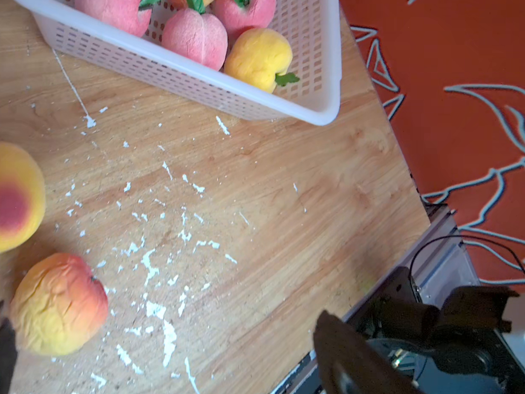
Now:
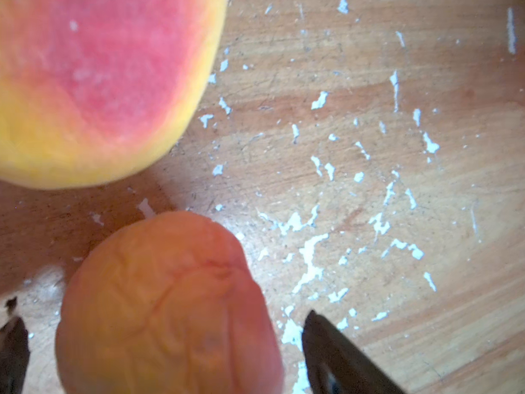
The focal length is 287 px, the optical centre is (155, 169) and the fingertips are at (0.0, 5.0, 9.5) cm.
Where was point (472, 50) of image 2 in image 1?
[204, 139]
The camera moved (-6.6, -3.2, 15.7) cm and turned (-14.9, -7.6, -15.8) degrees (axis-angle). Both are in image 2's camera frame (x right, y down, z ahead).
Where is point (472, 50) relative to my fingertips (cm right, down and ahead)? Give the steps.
In image 1: (204, 139)
Lens distortion: small
Corrected for the turn = (204, 139) rotated by (14.9, 7.6, 15.8) degrees = (266, 80)
Parallax in x = 266 - 472 = -206 px
Pixels from centre = 266 - 155 = 111 px
Depth = (focal length · move right - pixels from centre · move ahead) / parallax = (287 · (-6.6) - 111 · 15.7) / (-206) = (-1894.2 - 1742.7) / (-206) = -3636.9 / (-206) = 17.7 cm
Right of the camera ≈ 19.6 cm
Down from the camera ≈ -6.9 cm
Offset = (right, down, depth) - fingertips = (19.6, -6.9, 17.7) - (0.0, 5.0, 9.5) = (19.6, -11.9, 8.2) cm
Between the fingers? no
